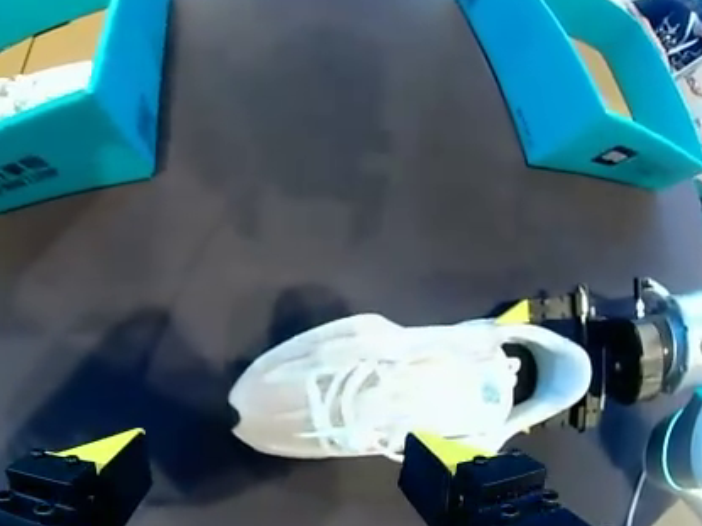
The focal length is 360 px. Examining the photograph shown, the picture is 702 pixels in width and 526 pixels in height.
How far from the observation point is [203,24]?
0.335 meters

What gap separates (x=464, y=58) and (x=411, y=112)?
141 mm

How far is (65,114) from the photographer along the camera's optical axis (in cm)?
16.4

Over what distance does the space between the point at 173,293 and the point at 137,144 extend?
0.134m

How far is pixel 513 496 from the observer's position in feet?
0.213

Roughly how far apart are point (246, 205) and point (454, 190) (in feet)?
0.678

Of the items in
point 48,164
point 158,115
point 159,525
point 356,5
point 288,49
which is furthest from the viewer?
point 356,5

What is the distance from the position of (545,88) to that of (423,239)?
0.760 ft

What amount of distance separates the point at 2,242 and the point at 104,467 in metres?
0.366

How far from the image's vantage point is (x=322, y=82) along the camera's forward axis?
34.7 cm

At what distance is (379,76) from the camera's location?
363 mm

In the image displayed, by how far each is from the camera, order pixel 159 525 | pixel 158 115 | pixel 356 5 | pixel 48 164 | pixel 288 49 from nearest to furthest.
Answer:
pixel 48 164, pixel 159 525, pixel 158 115, pixel 288 49, pixel 356 5

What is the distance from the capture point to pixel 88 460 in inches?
2.43

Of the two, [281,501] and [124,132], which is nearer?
[124,132]

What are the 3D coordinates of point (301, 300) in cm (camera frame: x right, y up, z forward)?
(-4.2, -3.2, 30.5)

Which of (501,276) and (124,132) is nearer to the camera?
(124,132)

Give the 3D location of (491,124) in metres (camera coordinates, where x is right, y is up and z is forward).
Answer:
(0.173, 0.166, 0.384)

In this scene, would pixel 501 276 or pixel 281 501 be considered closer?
pixel 281 501

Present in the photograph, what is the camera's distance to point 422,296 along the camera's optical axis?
1.077ft

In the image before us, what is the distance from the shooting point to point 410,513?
292 mm

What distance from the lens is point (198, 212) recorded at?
0.299m

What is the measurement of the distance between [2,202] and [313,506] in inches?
17.31

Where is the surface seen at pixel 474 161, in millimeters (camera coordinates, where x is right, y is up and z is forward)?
(138, 112, 368)
